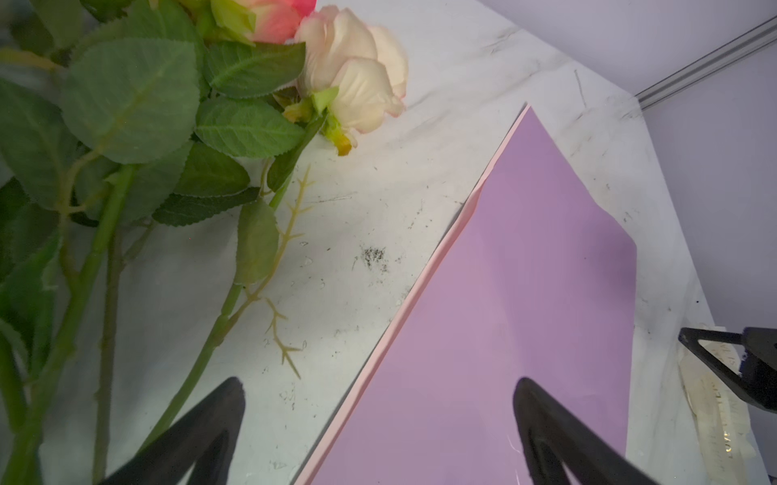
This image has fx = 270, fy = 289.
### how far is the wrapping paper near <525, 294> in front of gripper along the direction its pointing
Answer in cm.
Still 14.7 cm.

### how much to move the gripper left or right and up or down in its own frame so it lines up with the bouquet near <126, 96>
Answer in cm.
Shift 10.8 cm to the left and 8.6 cm up.

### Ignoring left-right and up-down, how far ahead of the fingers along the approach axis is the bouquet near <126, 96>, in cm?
7.0 cm more.

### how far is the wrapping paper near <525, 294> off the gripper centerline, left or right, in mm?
Around 138 mm to the right.

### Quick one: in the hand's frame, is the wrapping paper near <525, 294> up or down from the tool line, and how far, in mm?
You'd move 72 mm down.

